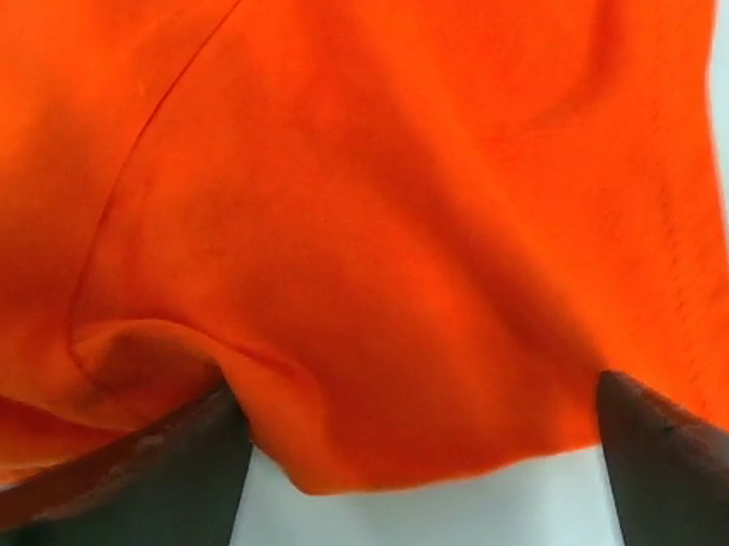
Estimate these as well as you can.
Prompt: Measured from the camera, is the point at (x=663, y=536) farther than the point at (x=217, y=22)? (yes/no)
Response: no

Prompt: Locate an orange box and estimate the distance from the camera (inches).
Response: I don't see the orange box anywhere in the frame.

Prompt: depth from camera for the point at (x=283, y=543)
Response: 6.1 inches

